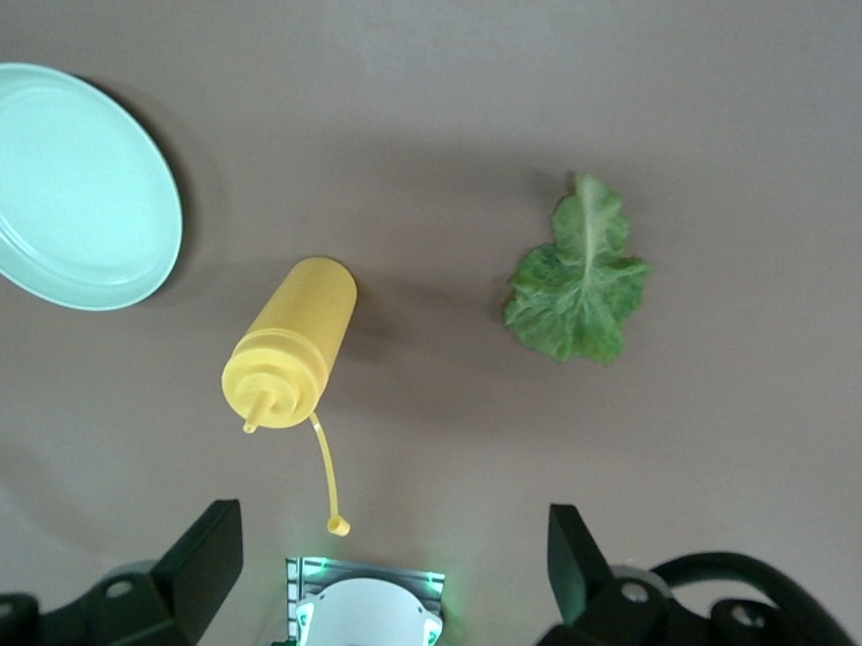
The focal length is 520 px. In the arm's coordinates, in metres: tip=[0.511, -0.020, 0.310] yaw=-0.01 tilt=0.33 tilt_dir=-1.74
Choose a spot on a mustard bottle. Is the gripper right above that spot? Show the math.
Mustard bottle: at (290, 343)
Where the gripper would land: (436, 238)
Gap right in the image ≈ -0.087 m
Gap up in the image ≈ -0.025 m
Image right, in the arm's axes = (cos(yaw), sin(yaw)) = (cos(-0.01), sin(-0.01)) = (1.000, -0.010)
Image up, in the arm's axes = (-sin(yaw), cos(yaw)) = (0.010, 1.000)
Move = gap right × image right + gap up × image up = -0.087 × (1.000, -0.010) + (-0.025) × (0.010, 1.000) = (-0.087, -0.024) m
Target = tip + move = (0.511, -0.020) + (-0.087, -0.024) = (0.424, -0.044) m
Length of the move = √((-0.087)² + (-0.024)²) = 0.090 m
Lined up (within 0.02 m)? 0.090 ≥ 0.02, so no
